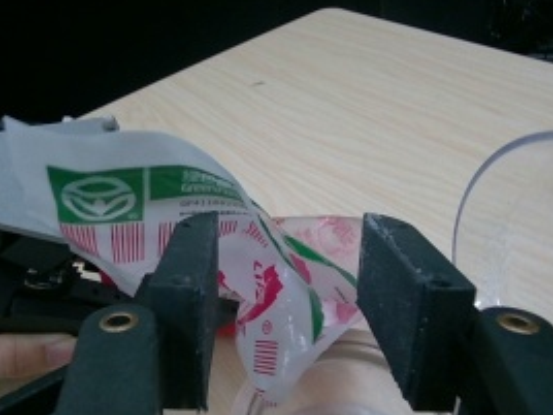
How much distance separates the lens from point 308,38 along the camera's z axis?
59.9cm

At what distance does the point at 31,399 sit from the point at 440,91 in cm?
47.1

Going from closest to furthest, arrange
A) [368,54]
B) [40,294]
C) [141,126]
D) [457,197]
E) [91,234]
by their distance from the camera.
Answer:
[91,234], [40,294], [457,197], [141,126], [368,54]

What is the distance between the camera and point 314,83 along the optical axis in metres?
0.506

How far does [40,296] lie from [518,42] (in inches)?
75.89

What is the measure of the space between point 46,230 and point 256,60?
465 mm

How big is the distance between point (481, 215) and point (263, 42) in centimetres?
52.6

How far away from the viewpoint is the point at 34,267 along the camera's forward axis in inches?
6.81

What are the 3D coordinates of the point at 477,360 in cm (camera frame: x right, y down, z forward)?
(3.0, 2.3, 6.9)

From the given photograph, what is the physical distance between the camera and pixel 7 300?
0.173 metres

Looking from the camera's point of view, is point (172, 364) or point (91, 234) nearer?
point (172, 364)

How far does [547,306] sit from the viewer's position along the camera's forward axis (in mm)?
271

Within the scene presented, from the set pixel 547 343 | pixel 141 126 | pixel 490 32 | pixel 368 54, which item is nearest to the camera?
pixel 547 343

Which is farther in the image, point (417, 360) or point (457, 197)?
point (457, 197)

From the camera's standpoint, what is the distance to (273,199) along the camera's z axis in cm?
36.8

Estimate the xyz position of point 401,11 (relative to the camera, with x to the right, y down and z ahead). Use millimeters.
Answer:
(413, -654, 1535)

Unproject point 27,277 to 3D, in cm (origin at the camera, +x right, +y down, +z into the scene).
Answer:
(-10.3, 2.9, 17.9)

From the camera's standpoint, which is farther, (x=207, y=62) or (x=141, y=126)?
(x=207, y=62)

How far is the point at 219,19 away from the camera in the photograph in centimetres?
122.9

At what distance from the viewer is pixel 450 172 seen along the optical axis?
36.9 cm

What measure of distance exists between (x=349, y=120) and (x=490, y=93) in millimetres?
140

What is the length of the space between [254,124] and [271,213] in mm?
133

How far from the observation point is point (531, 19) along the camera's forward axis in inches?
67.58
